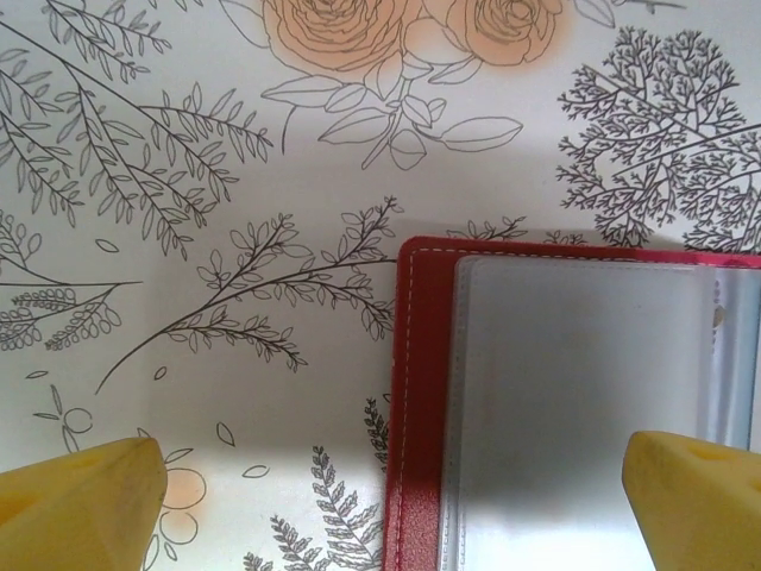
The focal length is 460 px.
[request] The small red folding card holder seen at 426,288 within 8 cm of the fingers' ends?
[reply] yes
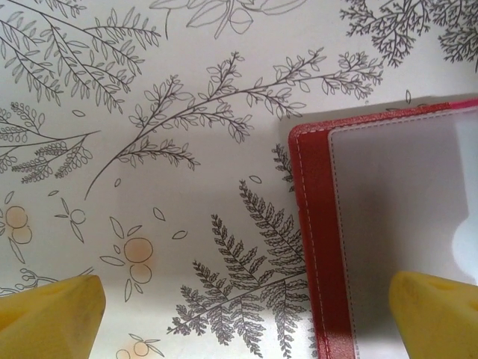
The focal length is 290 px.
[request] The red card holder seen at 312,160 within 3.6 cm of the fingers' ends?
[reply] no
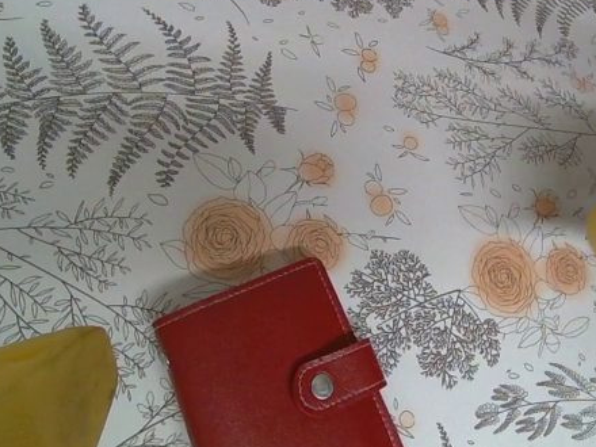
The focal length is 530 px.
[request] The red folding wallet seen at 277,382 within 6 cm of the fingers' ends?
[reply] no
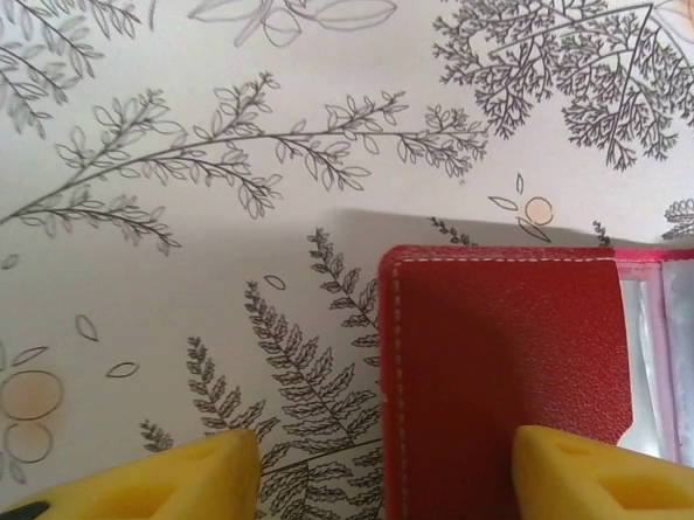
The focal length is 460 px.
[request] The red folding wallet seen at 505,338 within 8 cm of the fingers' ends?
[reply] yes
